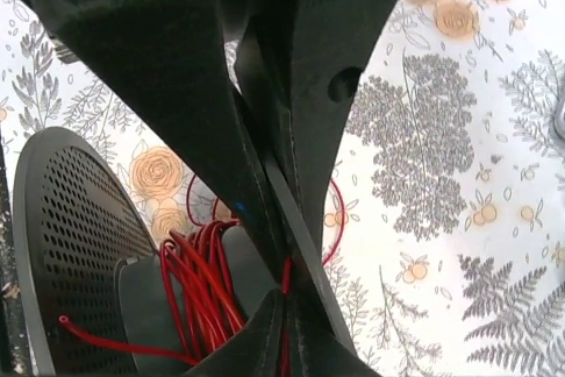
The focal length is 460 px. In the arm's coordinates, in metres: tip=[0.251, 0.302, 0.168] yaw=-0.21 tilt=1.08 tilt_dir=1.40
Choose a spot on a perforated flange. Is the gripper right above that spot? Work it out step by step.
Perforated flange: pixel (78, 225)
Where the gripper would land: (309, 320)
Offset right in the image: about -0.069 m
Offset up in the image: about 0.025 m
Image right, in the arm's axes = (cos(yaw), sin(yaw)) = (cos(-0.21), sin(-0.21)) = (0.978, -0.208)
Image up, in the arm's axes = (-sin(yaw), cos(yaw)) = (0.208, 0.978)
Move = offset right * image right + offset up * image up = -0.069 * (0.978, -0.208) + 0.025 * (0.208, 0.978) = (-0.062, 0.039) m
Target = tip + move = (0.251, 0.302) + (-0.062, 0.039) = (0.189, 0.341) m
Length of the move = sqrt((-0.062)^2 + 0.039^2) = 0.073 m
Lined up (within 0.02 m)? 0.073 >= 0.02, so no
